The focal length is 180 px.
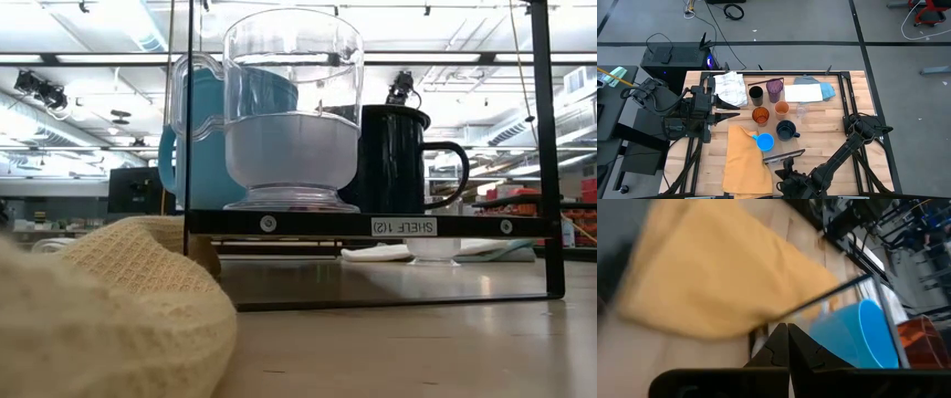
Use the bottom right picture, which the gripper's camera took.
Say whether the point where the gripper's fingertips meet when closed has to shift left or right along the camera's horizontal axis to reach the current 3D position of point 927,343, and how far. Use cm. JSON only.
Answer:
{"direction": "right", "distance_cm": 22.7}

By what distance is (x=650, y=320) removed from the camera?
175 mm

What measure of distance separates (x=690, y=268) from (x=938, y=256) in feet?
15.930

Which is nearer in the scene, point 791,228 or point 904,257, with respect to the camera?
point 791,228

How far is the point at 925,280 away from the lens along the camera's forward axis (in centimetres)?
376.0

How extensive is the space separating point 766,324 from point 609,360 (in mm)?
160

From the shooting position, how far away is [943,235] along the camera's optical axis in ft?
10.998

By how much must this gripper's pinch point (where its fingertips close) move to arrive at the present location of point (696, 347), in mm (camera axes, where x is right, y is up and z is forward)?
(-98, -37, 98)

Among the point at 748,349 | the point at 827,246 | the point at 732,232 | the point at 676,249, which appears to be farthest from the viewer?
the point at 827,246

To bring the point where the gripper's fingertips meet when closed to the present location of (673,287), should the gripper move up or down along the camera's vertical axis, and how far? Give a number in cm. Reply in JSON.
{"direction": "up", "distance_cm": 3.1}

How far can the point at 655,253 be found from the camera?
0.198 m

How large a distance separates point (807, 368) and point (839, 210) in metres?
0.605

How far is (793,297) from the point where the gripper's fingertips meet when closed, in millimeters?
222

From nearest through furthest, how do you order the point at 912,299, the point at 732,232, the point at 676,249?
the point at 676,249 → the point at 732,232 → the point at 912,299

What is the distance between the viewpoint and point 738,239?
295 mm

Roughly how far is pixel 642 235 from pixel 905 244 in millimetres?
4787

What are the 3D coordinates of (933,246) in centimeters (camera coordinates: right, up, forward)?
(318.0, 104.4, 352.8)

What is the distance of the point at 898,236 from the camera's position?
3812 mm

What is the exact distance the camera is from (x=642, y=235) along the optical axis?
0.207 meters

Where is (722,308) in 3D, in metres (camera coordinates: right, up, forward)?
(-0.062, -0.011, 0.224)

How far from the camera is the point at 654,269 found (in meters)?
0.186

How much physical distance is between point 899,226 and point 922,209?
1.436ft

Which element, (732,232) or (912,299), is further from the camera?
(912,299)

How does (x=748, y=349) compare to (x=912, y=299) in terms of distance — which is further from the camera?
(x=912, y=299)

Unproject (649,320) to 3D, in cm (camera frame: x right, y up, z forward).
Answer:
(-12.0, -2.1, 17.5)

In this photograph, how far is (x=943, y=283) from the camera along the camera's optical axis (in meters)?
3.597

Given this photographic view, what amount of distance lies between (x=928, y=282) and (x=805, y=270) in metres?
4.649
